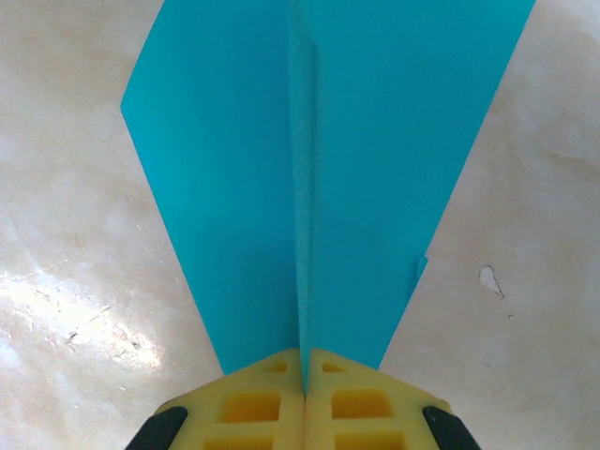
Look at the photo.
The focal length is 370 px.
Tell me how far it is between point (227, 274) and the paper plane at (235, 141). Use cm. 3.8
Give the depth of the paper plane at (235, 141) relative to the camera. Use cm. 10.4
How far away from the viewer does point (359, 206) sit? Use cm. 10.8
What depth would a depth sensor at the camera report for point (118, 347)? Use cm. 10.2
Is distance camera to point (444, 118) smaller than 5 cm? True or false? false
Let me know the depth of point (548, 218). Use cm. 11.7
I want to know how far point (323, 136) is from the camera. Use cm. 10.6
